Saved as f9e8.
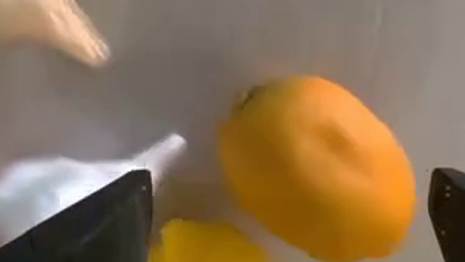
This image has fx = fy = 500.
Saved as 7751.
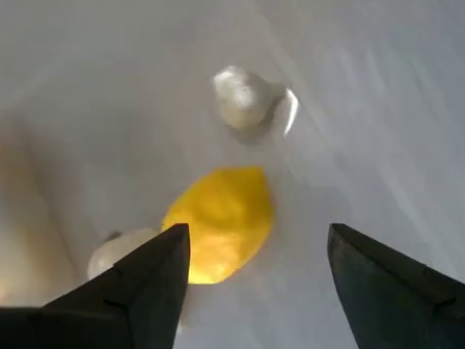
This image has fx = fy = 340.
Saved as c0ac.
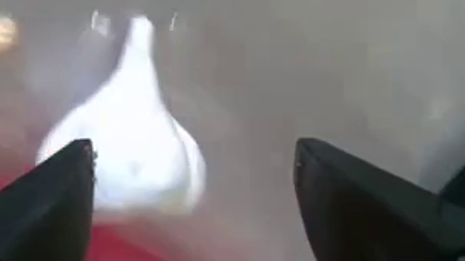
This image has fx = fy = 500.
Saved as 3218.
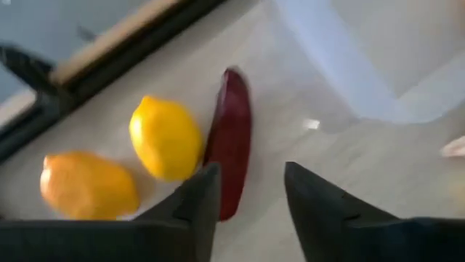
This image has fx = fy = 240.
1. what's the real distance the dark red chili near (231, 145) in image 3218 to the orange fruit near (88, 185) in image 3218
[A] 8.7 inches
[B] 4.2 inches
B
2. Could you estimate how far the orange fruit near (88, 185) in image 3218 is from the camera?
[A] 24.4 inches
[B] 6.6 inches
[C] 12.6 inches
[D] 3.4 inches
B
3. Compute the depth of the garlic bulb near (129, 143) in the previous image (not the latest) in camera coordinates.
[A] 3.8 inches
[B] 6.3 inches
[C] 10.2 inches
B
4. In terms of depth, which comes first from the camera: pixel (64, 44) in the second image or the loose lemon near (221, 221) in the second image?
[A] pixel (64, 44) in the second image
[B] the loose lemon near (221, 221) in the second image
B
